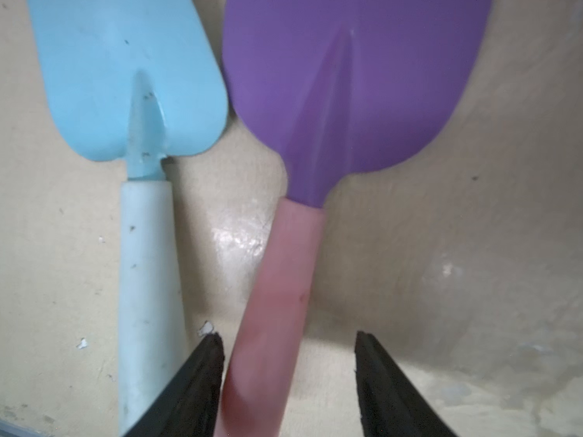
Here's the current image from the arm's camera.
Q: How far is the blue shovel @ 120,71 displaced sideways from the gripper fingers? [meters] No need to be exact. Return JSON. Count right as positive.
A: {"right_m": -0.06}
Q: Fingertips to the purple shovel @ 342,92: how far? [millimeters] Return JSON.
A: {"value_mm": 86}
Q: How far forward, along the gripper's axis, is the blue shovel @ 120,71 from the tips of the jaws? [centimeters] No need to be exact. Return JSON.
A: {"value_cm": 5}
